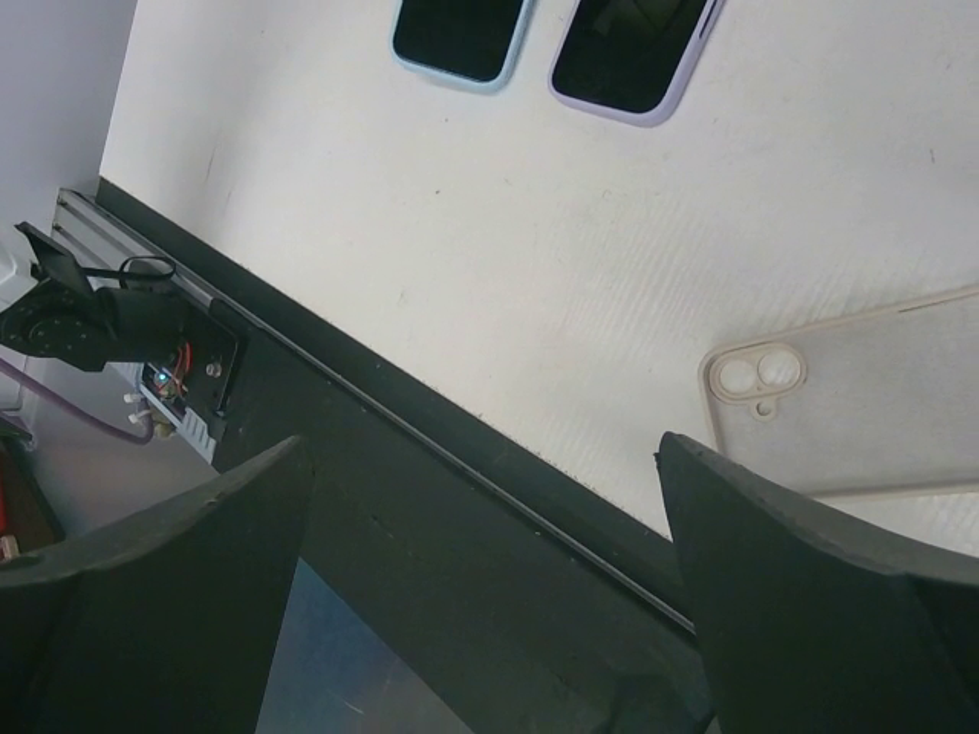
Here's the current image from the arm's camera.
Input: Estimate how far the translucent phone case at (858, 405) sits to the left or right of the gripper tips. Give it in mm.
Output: right 155 millimetres
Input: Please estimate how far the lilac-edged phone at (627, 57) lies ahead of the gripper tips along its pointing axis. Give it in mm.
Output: 230 millimetres
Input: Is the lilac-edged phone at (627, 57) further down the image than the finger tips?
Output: no
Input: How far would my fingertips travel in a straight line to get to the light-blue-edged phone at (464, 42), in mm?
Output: 301 millimetres
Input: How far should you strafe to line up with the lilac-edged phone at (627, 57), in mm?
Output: right 69 millimetres
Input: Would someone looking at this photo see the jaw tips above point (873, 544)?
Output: yes
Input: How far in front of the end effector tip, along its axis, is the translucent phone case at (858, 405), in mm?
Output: 66 millimetres
